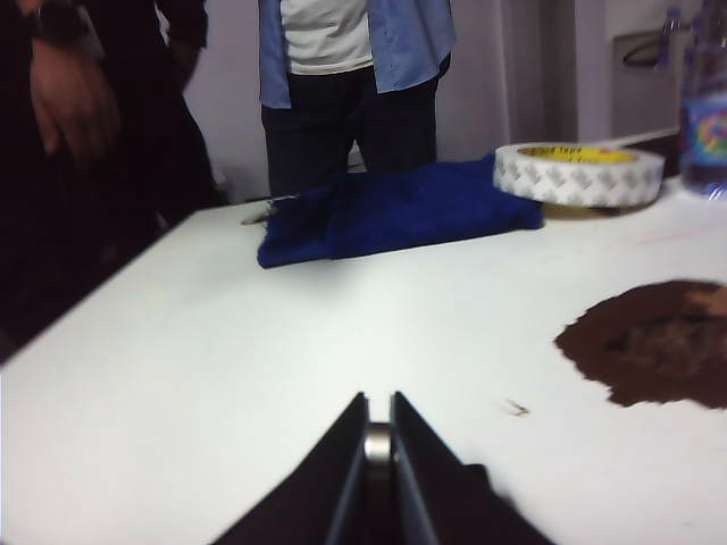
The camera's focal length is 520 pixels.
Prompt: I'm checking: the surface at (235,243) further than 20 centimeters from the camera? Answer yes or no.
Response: Yes

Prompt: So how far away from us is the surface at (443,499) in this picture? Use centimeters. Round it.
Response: 6 centimeters

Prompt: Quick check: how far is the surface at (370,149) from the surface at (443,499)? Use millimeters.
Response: 1144 millimeters

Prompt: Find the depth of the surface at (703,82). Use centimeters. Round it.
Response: 32 centimeters

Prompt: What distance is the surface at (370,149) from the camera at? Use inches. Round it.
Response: 46 inches

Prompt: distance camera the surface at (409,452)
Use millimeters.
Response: 70 millimeters

